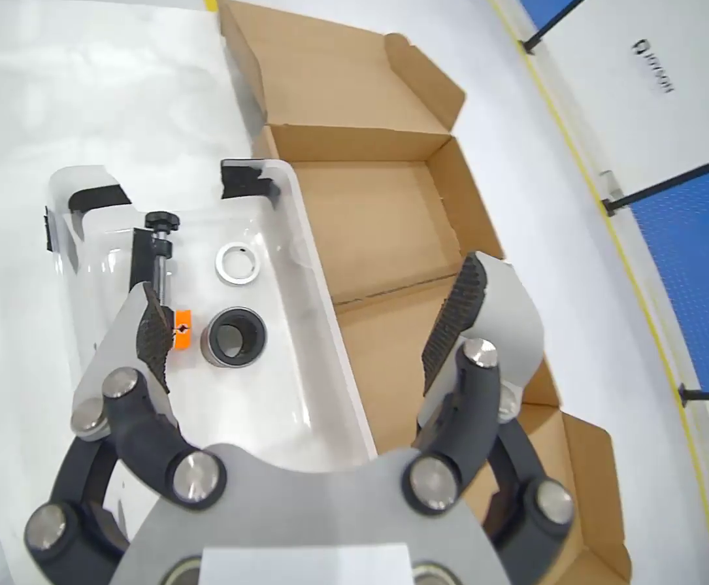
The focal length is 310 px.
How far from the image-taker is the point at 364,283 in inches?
16.35

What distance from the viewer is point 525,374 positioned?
0.090 m

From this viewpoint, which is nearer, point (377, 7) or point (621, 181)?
point (377, 7)

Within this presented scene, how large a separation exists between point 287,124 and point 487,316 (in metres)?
0.336

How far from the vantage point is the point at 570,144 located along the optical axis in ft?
7.309

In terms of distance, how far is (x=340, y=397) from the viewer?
29.1cm

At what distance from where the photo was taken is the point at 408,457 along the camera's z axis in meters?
0.066

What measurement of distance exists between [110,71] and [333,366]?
16.70 inches

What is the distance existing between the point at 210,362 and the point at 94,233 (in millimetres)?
172

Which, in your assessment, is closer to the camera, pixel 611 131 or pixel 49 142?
pixel 49 142

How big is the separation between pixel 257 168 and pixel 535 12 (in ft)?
10.802

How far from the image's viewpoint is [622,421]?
177.3 cm

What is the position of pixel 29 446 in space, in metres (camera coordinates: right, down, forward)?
(-0.264, 0.129, 0.225)

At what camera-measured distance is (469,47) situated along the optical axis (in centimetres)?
190.4

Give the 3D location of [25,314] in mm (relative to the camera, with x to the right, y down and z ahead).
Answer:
(-288, 22, 237)

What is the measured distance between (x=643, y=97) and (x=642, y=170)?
473mm

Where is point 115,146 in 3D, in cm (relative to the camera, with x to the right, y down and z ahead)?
(-26.2, -15.8, 29.9)

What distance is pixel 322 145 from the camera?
394 mm

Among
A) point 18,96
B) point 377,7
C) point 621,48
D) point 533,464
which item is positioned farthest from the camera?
point 621,48

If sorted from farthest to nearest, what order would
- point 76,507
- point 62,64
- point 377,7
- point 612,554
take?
point 377,7 → point 612,554 → point 62,64 → point 76,507

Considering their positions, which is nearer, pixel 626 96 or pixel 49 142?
pixel 49 142

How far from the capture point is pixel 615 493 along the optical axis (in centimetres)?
41.8

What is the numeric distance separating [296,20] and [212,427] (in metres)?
0.588
